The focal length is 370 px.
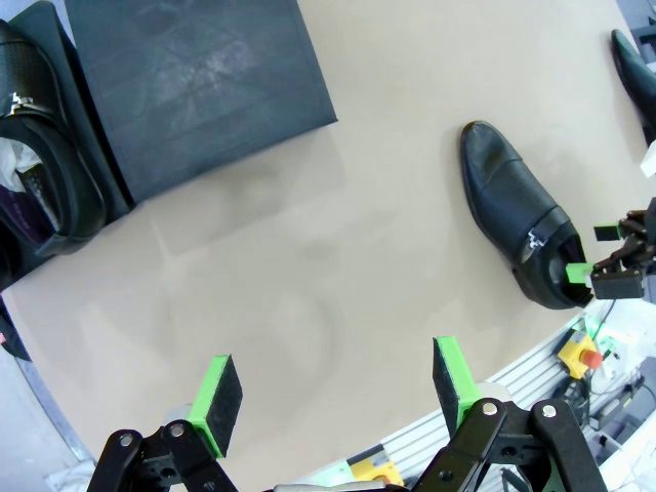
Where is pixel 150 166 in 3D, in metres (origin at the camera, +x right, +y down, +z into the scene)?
(-0.167, -0.079, 0.313)

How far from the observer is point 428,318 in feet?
1.509

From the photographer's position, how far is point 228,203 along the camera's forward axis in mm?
397

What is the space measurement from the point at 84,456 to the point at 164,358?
1.457 metres

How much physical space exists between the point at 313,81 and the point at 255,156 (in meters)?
0.110

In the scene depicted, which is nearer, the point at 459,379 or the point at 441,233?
the point at 459,379

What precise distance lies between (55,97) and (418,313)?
18.13 inches

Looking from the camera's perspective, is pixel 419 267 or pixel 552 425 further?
pixel 419 267

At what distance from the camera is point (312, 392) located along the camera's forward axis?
440mm

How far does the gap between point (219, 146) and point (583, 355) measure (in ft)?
2.489

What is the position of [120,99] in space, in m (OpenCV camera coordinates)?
(-0.192, -0.139, 0.285)

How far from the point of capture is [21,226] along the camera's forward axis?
0.228 m

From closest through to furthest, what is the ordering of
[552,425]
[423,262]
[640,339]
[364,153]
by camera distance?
1. [552,425]
2. [364,153]
3. [423,262]
4. [640,339]

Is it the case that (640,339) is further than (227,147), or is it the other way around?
(640,339)

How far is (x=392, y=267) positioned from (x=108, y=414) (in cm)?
41.2

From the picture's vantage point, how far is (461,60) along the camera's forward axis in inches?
17.09

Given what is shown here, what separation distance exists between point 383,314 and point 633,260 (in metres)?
0.305

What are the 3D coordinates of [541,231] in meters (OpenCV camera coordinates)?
(0.249, -0.024, 0.390)

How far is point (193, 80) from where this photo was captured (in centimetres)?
30.0

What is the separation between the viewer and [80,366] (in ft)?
1.233

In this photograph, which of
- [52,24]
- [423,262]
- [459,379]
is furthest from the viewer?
[423,262]

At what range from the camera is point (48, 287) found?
35.9cm

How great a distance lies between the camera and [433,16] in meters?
0.420
